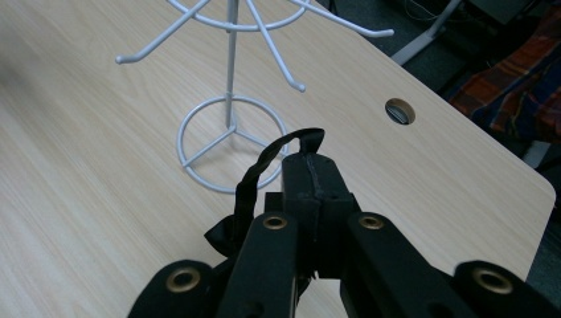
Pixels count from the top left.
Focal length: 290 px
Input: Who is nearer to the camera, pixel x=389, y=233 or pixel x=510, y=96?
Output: I'd say pixel x=389, y=233.
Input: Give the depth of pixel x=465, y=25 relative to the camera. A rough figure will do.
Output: Roughly 64 inches.
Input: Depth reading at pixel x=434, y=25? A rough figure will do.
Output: 57 inches from the camera.
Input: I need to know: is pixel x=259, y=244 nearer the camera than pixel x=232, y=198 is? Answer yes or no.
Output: yes
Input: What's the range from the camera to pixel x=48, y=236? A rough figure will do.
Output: 11 inches or so.
